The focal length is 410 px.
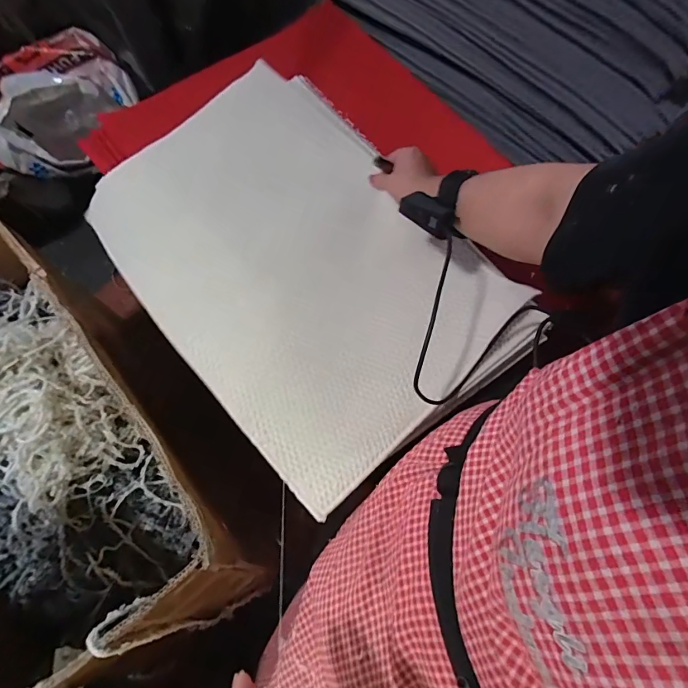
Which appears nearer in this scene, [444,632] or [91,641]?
[444,632]

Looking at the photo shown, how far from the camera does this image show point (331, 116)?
0.65 meters

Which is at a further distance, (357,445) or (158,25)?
(158,25)

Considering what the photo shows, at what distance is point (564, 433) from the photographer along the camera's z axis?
18.6cm

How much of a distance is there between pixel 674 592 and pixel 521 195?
32.9 cm

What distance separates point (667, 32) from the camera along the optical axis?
1.738 ft

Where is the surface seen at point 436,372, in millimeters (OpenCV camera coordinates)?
(119, 36, 522)

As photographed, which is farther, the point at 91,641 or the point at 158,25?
the point at 158,25

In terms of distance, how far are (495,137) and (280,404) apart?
2.545 ft

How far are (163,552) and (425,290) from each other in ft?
1.83

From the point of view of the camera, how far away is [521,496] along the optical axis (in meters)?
0.20

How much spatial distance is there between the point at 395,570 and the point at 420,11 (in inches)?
39.36

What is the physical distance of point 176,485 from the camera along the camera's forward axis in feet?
1.37

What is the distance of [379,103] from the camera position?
0.93m

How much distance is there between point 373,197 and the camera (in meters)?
0.60

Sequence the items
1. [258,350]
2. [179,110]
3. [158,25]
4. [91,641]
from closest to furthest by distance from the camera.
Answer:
[91,641] → [258,350] → [179,110] → [158,25]

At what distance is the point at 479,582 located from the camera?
0.25 metres

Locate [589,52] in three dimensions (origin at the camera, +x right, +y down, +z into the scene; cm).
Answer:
(37.8, -44.8, 62.4)

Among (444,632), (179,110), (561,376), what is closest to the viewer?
(561,376)

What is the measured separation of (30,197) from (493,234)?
4.994ft

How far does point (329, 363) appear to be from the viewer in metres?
0.52

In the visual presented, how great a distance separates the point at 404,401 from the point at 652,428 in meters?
0.36

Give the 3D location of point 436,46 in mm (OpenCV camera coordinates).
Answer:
(192, -618, 844)
